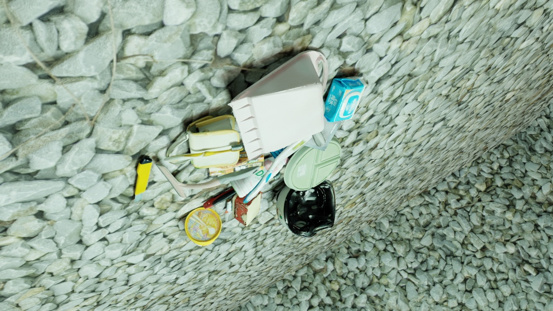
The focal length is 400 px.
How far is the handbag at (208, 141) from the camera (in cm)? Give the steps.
Edge pixels: (166, 151), (243, 146)
Actual size ≈ 19.0 cm
Apparent size = √((243 - 166)² + (151 - 146)²) = 77 px
Distance = focal length · actual size / apparent size = 400 · 19.0 / 77 = 98.7 cm
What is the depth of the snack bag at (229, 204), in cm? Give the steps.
Edge pixels: (230, 197), (228, 212)
Actual size ≈ 5.4 cm
Apparent size = √((230 - 228)² + (212 - 197)²) = 15 px
Distance = focal length · actual size / apparent size = 400 · 5.4 / 15 = 144.0 cm
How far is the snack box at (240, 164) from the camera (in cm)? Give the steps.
Edge pixels: (208, 168), (263, 156)
Actual size ≈ 15.8 cm
Apparent size = √((263 - 208)² + (168 - 156)²) = 56 px
Distance = focal length · actual size / apparent size = 400 · 15.8 / 56 = 112.9 cm
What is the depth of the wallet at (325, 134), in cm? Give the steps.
Edge pixels: (304, 145), (342, 121)
Actual size ≈ 13.5 cm
Apparent size = √((342 - 304)² + (145 - 121)²) = 45 px
Distance = focal length · actual size / apparent size = 400 · 13.5 / 45 = 120.0 cm
